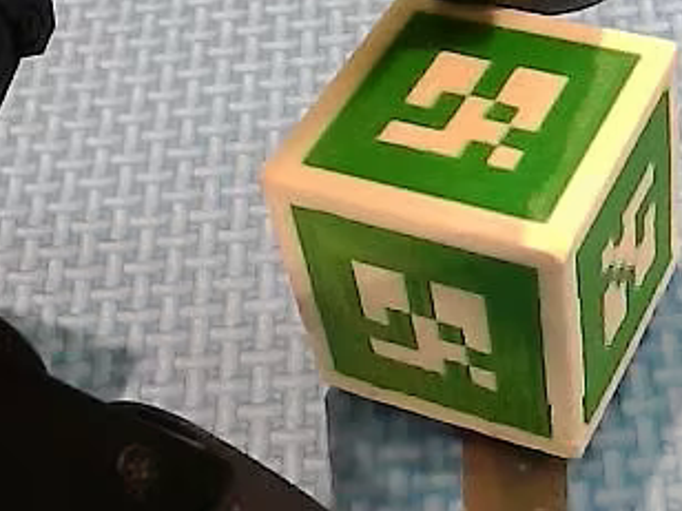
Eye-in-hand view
the spot at pixel (556, 242) camera distance (centimeters): 12.8
measured distance the spot at pixel (255, 414) to the spot at pixel (455, 412) (centimeters): 2.4
the spot at pixel (483, 40) distance from viewpoint (centimeters): 14.8
measured depth of the spot at pixel (455, 412) (centimeters): 15.4
